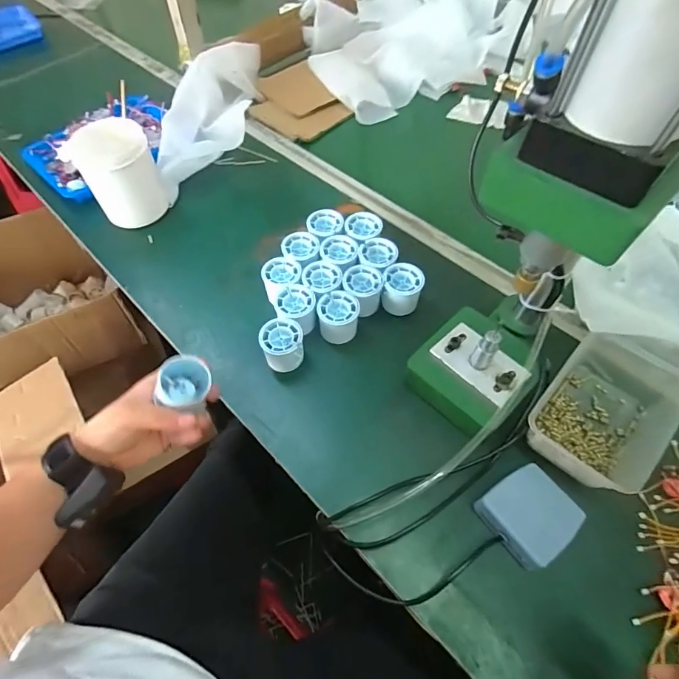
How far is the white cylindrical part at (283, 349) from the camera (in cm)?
54.4
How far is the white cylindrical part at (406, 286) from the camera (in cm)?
58.1
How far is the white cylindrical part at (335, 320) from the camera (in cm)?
56.2
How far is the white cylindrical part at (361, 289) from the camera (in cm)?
58.2
